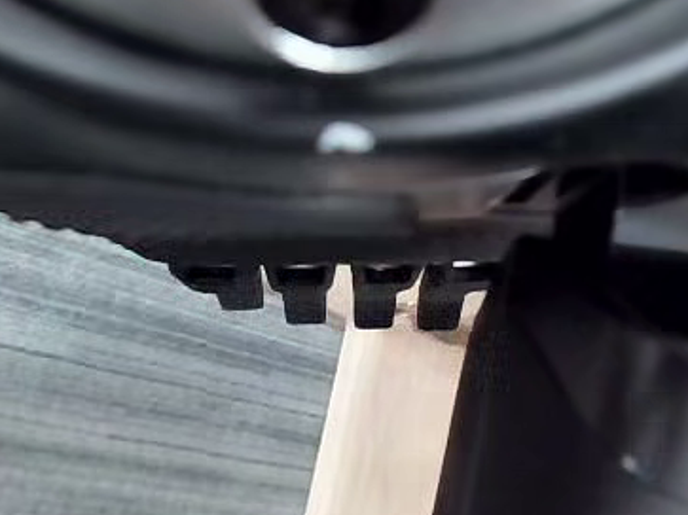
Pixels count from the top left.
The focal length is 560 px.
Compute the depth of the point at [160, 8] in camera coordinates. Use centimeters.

4.5 centimeters

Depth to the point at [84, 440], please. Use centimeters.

55.5 centimeters

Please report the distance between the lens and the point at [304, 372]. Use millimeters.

676 millimeters

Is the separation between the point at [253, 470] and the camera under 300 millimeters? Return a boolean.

False

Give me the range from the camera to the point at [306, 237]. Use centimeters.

7.4 centimeters

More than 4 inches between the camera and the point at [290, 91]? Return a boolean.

False

